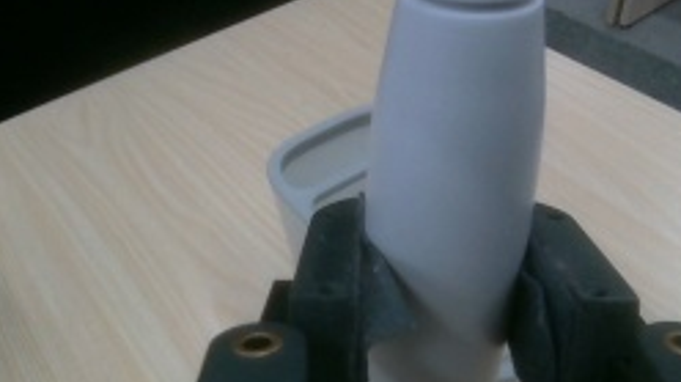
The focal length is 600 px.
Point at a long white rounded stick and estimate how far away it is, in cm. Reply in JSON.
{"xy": [459, 89], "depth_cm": 7.3}
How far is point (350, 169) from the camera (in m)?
0.26
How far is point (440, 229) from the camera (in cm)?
8.3
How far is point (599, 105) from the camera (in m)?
0.46
